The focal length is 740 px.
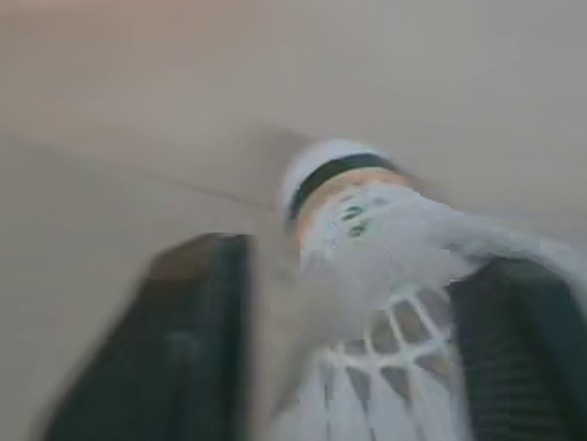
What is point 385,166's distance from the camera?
134 millimetres

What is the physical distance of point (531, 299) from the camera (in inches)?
3.00

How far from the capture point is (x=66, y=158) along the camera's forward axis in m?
0.137

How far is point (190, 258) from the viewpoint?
0.083 metres

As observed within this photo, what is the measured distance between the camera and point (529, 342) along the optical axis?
73 mm

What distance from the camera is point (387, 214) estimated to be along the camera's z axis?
0.382ft

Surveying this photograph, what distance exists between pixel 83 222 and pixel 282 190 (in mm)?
37

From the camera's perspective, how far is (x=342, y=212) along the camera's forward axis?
121 mm

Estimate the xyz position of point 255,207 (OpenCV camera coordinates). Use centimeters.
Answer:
(-0.7, -0.3, 13.8)

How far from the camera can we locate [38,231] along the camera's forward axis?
12.7 cm

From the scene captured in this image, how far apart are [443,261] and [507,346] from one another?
32 mm

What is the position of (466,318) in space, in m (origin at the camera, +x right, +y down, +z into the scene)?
(0.021, 0.012, 0.090)

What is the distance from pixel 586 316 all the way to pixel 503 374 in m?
0.010

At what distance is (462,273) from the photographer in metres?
0.109

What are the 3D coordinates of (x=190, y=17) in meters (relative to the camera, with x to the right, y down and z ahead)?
(-0.024, -0.046, 0.165)
